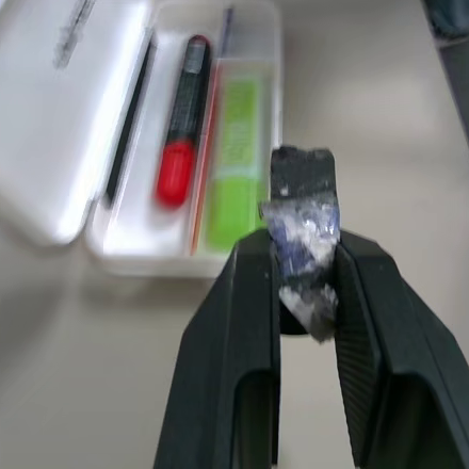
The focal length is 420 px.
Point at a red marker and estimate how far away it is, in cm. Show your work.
Pixel: (182, 119)
Opposite edges: (171, 118), (200, 124)
Span in pixels = √((200 − 171)² + (124 − 118)²) = 30 px
Physical span ≈ 1.5 cm
Distance from the camera = focal length × physical span / span in pixels = 420 × 1.5 / 30 = 21.0 cm
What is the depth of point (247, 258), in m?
0.077
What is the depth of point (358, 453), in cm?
7.2
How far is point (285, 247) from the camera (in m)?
0.088
